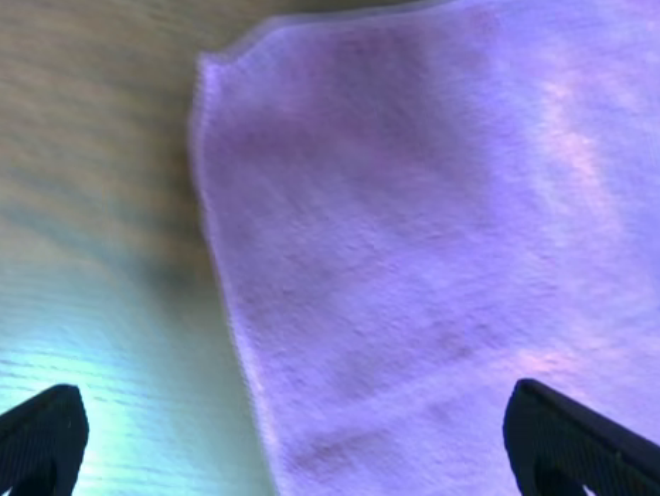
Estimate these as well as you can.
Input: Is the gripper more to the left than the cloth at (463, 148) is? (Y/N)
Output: Y
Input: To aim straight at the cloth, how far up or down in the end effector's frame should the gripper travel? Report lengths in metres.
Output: Up: 0.019m
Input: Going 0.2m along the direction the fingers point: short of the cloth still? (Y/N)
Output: N
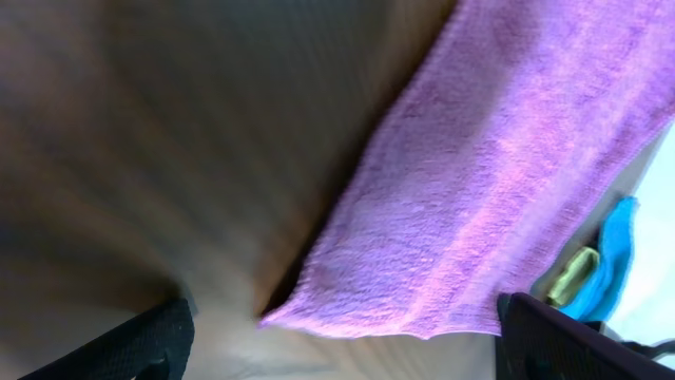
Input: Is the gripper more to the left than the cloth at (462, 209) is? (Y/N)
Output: Y
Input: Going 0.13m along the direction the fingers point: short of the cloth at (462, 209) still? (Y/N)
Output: N
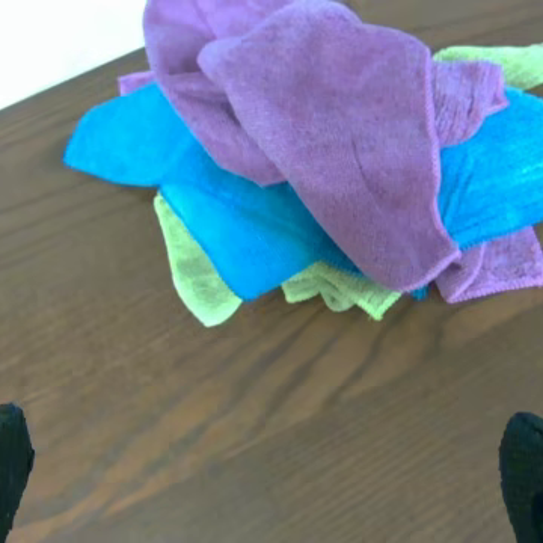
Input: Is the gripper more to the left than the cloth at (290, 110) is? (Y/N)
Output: Y
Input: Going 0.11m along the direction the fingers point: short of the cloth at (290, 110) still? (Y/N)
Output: Y
